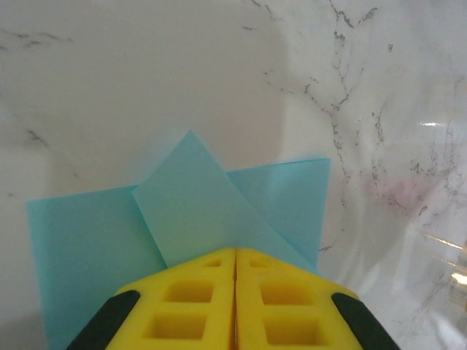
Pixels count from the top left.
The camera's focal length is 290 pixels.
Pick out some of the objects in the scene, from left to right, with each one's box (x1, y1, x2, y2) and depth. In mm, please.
light blue paper: [27, 186, 166, 350]; 64 mm
light blue paper: [133, 131, 316, 273]; 78 mm
light blue paper: [228, 158, 331, 268]; 105 mm

